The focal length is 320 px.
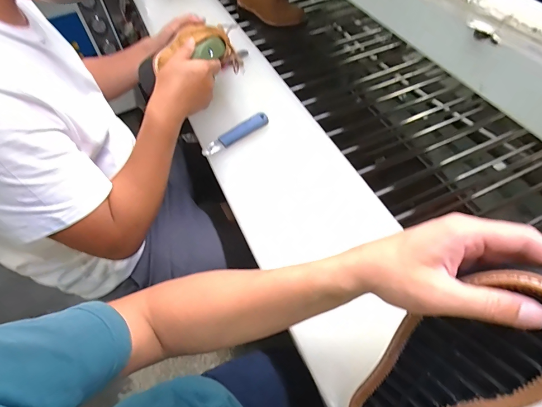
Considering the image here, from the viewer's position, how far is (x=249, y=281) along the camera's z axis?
0.324m

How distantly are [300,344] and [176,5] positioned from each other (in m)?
1.176

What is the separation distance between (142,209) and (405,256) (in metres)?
0.384

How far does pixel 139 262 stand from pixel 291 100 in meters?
0.483

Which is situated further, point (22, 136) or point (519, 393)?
point (22, 136)

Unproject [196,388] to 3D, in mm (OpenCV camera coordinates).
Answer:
(-118, 293, 513)

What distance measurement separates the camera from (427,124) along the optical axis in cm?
107.7

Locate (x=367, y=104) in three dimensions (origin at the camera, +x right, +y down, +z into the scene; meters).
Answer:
(0.345, -0.355, 1.161)

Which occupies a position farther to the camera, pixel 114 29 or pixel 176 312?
pixel 114 29

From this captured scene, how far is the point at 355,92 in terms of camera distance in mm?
1166

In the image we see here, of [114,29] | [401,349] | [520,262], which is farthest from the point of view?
[114,29]

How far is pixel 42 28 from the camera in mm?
496

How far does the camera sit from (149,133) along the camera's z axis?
497 millimetres

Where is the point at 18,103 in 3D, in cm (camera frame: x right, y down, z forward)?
(-30.2, -12.0, 38.9)

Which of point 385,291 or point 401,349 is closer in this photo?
point 385,291

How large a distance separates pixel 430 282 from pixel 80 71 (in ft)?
2.187

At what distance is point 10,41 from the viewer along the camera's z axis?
48.9cm

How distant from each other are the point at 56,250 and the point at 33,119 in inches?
10.95

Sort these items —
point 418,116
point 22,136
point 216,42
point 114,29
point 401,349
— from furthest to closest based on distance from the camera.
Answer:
point 114,29, point 418,116, point 216,42, point 22,136, point 401,349

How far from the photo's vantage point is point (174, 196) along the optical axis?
73.8 cm

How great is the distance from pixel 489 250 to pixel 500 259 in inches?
0.59

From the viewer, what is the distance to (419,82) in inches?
47.46

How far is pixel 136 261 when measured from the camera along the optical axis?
0.649 meters
